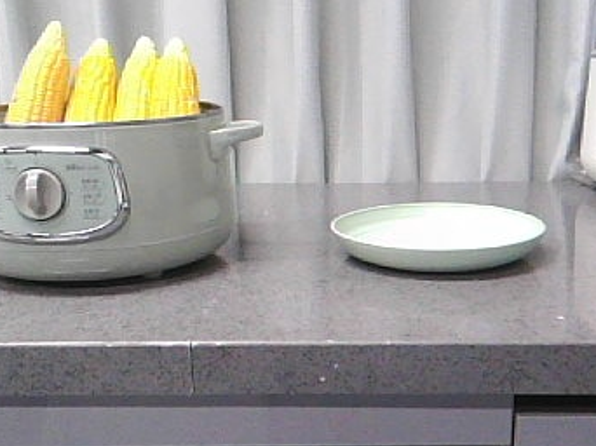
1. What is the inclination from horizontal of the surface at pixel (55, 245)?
77 degrees
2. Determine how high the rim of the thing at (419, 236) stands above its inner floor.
0.9 in
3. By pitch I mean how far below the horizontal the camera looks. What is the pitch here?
13 degrees
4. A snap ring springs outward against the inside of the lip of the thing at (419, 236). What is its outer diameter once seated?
7.1 in
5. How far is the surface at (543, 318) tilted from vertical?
90 degrees
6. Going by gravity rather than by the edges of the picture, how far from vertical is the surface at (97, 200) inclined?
5 degrees
